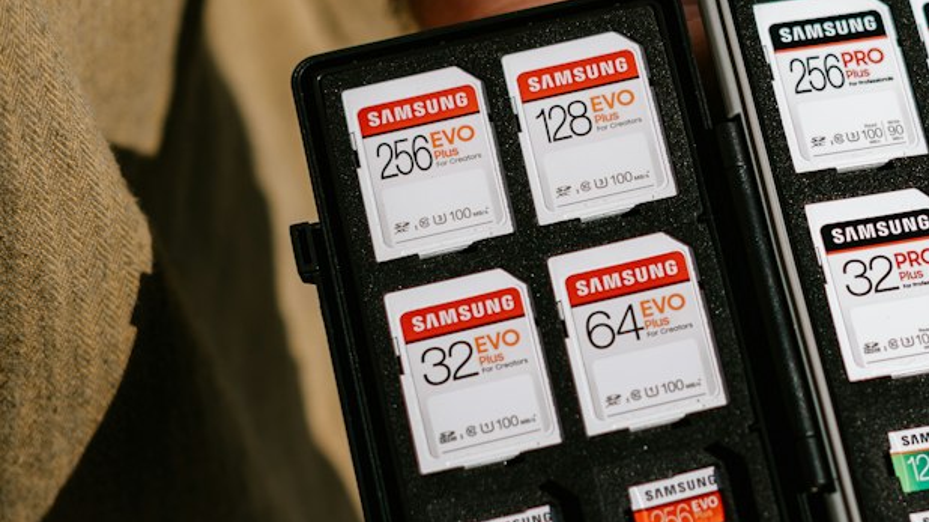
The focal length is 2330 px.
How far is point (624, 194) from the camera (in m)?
0.399
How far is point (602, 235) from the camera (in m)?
0.397
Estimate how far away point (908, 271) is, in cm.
40.1
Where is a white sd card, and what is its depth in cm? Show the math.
Pixel: (636, 334)
Edges: (612, 244), (663, 423)
Span in the image = sqrt((663 - 612)^2 + (423 - 244)^2) = 186 px
Real span: about 3.1 cm
Distance from the camera = focal length * real span / span in the image = 2330 * 3.1 / 186 = 38.8 cm
